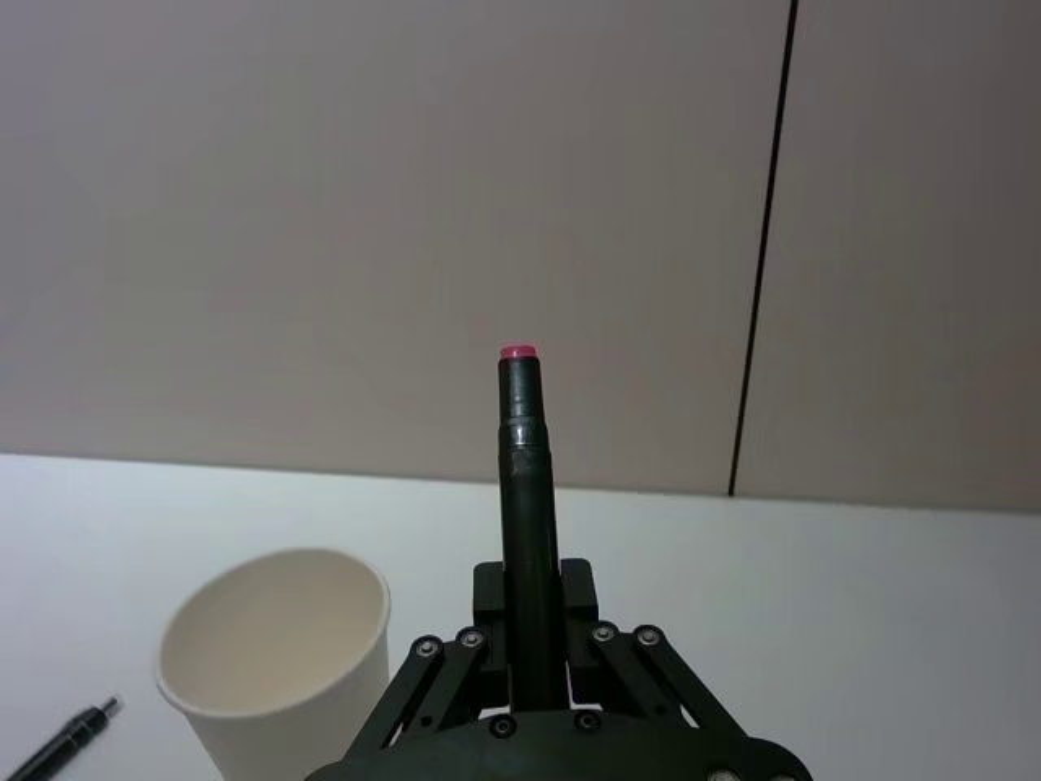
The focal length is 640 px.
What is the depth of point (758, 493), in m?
0.49
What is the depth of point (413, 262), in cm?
44.6
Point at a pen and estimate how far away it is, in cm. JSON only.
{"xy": [524, 472], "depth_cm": 17.3}
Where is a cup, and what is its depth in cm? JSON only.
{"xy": [277, 651], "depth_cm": 28.9}
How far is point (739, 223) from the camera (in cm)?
40.3
